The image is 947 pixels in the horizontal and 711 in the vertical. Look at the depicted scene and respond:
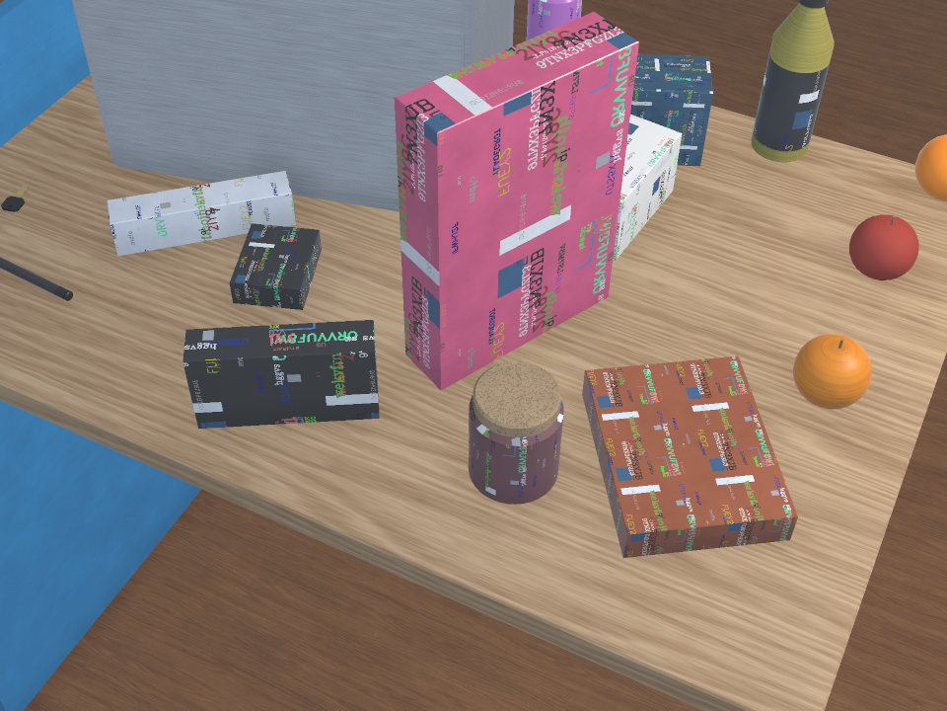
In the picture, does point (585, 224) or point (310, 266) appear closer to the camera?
point (585, 224)

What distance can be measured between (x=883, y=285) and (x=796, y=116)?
21.3 centimetres

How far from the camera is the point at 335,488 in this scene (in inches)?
43.01

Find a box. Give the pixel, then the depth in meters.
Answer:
(282, 373), 1.091 meters

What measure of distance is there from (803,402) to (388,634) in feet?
3.374

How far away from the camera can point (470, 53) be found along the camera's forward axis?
118.0cm

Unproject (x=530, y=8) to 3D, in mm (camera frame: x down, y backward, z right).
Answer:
(-389, -1430, 64)

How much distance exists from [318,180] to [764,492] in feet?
1.878

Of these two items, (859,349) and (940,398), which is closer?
(859,349)

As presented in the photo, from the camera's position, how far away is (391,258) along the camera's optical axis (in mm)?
1289

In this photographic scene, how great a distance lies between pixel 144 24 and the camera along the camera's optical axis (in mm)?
1236

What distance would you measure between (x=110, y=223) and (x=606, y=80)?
521mm

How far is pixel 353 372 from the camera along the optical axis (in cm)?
109.7

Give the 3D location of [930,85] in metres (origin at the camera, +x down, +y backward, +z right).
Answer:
(-0.639, -3.017, 1.083)

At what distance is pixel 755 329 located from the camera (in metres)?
1.226

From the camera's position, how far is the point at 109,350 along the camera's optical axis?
3.936 feet

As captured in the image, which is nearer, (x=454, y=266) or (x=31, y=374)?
(x=454, y=266)

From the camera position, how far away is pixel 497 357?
119.4 centimetres
